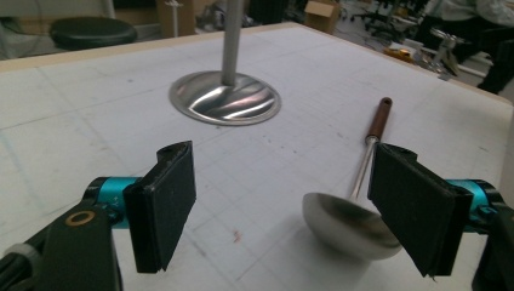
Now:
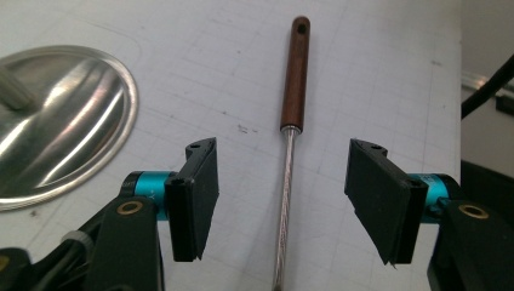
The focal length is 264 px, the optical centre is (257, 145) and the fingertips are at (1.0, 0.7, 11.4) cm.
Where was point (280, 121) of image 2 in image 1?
[366, 134]
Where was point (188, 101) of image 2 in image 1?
[309, 114]
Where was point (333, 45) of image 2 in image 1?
[406, 119]
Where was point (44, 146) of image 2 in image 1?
[228, 103]
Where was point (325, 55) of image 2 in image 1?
[400, 121]
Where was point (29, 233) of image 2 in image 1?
[212, 134]
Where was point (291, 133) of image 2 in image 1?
[373, 140]
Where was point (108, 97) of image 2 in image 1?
[263, 100]
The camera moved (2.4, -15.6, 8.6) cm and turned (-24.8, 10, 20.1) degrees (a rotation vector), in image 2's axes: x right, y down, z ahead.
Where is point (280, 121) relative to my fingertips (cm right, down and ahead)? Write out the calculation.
Match in image 1: (366, 134)
Lens distortion: small
Without the rotation = (366, 134) rotated by (24.8, -10, -20.1) degrees = (295, -19)
Disparity in y = -19 - 121 = -140 px
Pixels from centre = -19 - 145 = -164 px
Depth = (focal length × move down - pixels from centre × move ahead) / disparity = (264 × (-15.6) - (-164) × 8.6) / (-140) = (-4118.4 - (-1410.4)) / (-140) = -2708 / (-140) = 19.3 cm
Right of the camera = (x - centre x) × depth / focal length = (280 - 257) × 19.3 / 264 = 1.7 cm
Down from the camera = (y - centre y) × depth / focal length = (121 - 145) × 19.3 / 264 = -1.8 cm
From the fingertips = (right, down, depth) - fingertips = (1.7, -1.8, 19.3) - (1.0, 0.7, 11.4) = (0.7, -2.5, 7.9) cm
Between the fingers? no
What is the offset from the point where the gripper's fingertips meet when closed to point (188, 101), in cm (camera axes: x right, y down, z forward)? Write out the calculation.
Match in image 1: (309, 114)
Lens distortion: small
Without the rotation = (309, 114) rotated by (24.8, -10, -20.1) degrees = (229, -24)
Disparity in y = -24 - 101 = -125 px
Pixels from centre = -24 - 145 = -169 px
Depth = (focal length × move down - pixels from centre × move ahead) / disparity = (264 × (-15.6) - (-169) × 8.6) / (-125) = (-4118.4 - (-1453.4)) / (-125) = -2665 / (-125) = 21.3 cm
Right of the camera = (x - centre x) × depth / focal length = (188 - 257) × 21.3 / 264 = -5.6 cm
Down from the camera = (y - centre y) × depth / focal length = (101 - 145) × 21.3 / 264 = -3.6 cm
From the fingertips = (right, down, depth) - fingertips = (-5.6, -3.6, 21.3) - (1.0, 0.7, 11.4) = (-6.6, -4.3, 9.9) cm
Between the fingers? no
